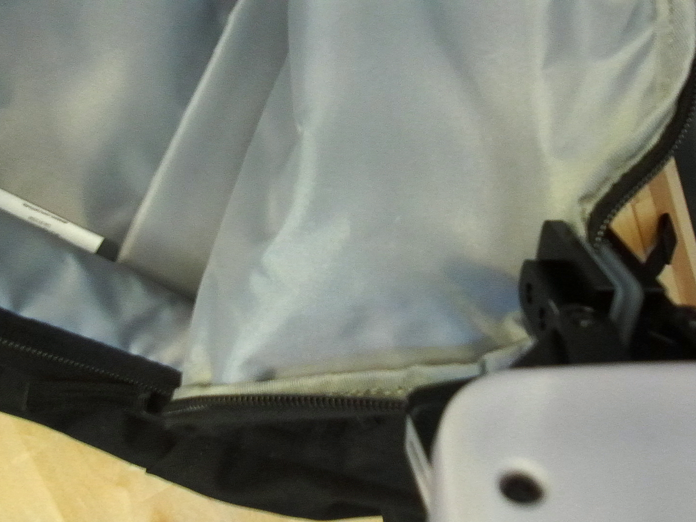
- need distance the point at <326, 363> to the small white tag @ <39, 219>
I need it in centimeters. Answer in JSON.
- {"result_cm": 14.9}
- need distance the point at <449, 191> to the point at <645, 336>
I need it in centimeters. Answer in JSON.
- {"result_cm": 6.7}
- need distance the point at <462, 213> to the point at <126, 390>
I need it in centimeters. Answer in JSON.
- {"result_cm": 15.5}
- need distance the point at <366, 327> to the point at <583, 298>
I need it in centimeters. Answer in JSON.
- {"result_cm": 6.2}
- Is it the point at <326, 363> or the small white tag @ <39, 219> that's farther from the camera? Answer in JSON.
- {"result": "small white tag @ <39, 219>"}
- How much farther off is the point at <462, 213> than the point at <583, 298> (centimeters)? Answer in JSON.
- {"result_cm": 3.3}
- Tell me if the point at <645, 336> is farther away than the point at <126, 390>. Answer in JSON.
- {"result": false}
